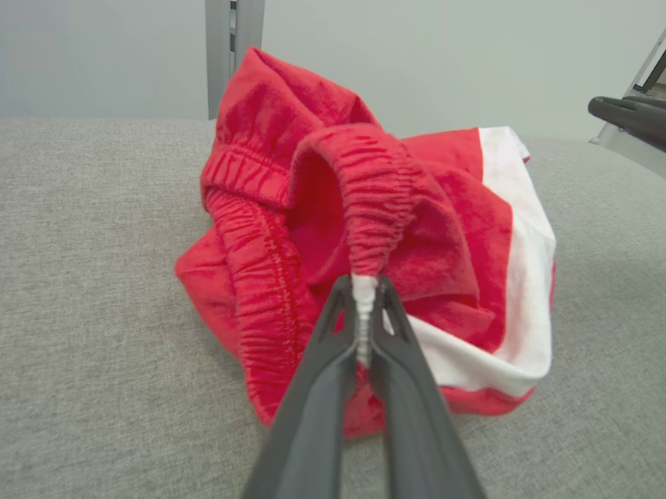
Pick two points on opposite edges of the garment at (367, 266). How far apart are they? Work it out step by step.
True span ~ 12.3 cm
Opposite edges: (214, 223), (549, 317)
Apparent span = sqrt((549 - 214)**2 + (317 - 223)**2) = 348 px
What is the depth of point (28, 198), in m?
0.187
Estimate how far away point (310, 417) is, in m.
0.063
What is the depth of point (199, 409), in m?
0.131
